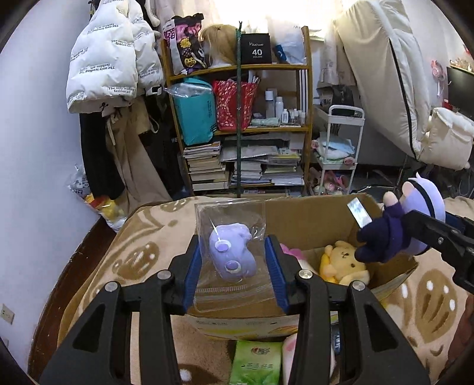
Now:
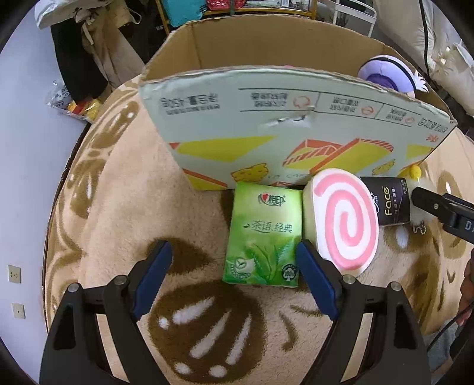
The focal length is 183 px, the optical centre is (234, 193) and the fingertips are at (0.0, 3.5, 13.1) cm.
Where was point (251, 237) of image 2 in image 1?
[245, 372]
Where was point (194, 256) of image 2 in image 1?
[208, 378]
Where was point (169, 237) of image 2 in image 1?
[189, 364]
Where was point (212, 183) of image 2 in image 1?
[221, 338]
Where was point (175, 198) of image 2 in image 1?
[194, 341]
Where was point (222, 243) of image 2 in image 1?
[227, 371]
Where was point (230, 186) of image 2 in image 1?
[233, 339]
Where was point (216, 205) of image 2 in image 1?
[223, 350]
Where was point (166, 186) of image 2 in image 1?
[187, 332]
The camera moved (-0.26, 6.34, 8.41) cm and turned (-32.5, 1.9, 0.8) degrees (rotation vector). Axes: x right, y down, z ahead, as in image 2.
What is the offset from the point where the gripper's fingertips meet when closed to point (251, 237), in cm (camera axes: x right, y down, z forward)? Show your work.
Match in image 1: (245, 372)
Lens distortion: too large to triangulate
Estimated depth ≈ 11.8 cm
Right of the camera ≈ 1.1 cm
Down from the camera ≈ 3.0 cm
From the fingertips = (right, down, depth) - fingertips = (1.1, 3.0, 11.8) - (0.0, 3.5, 13.1) = (1.1, -0.5, -1.3) cm
Would the fingertips close on that exact spot? yes
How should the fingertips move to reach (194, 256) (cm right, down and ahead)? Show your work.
Match in image 1: (208, 378)
Lens distortion: too large to triangulate
Estimated depth ≈ 14.2 cm
Right of the camera ≈ -3.3 cm
Down from the camera ≈ 5.3 cm
From the fingertips = (right, down, depth) - fingertips = (-3.3, 5.3, 14.2) - (0.0, 3.5, 13.1) = (-3.3, 1.8, 1.1) cm
Would the fingertips close on that exact spot? no
